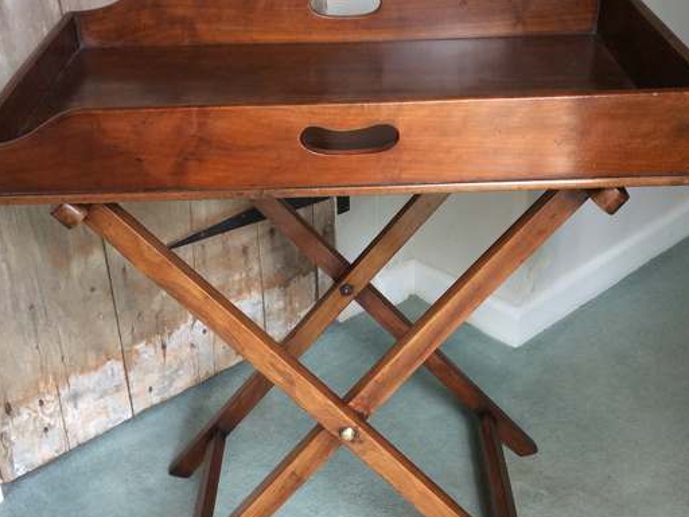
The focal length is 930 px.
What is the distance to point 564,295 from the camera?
89.9 inches

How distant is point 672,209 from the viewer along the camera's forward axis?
258 centimetres

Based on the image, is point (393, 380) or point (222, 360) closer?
point (393, 380)

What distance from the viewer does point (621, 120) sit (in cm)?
104

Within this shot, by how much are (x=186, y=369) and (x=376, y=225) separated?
577mm

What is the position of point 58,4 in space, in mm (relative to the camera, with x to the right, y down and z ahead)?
(-483, -428, 1595)

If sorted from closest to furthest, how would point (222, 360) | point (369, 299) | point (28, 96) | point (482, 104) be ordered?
point (482, 104), point (28, 96), point (369, 299), point (222, 360)

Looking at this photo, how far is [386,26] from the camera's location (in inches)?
57.3

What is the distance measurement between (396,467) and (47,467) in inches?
33.9

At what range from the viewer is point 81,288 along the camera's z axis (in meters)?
1.80

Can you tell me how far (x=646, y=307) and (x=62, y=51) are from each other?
62.2 inches

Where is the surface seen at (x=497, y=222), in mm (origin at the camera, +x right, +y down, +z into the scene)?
(347, -81, 2116)

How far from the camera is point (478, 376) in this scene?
2094 millimetres

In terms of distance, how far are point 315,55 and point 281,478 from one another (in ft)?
2.06

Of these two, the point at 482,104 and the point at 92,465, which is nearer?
the point at 482,104

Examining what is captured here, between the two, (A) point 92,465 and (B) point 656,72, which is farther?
(A) point 92,465

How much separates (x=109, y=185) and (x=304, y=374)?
1.22ft

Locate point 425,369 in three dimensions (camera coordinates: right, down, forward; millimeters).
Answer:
(182, 248, 2068)

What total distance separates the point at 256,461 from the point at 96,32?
34.7 inches

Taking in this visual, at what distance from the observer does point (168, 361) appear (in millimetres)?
2019

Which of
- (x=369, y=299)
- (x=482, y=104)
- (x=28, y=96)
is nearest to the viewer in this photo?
(x=482, y=104)

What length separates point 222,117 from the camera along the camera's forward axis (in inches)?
40.7

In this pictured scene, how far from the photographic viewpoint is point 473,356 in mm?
2171
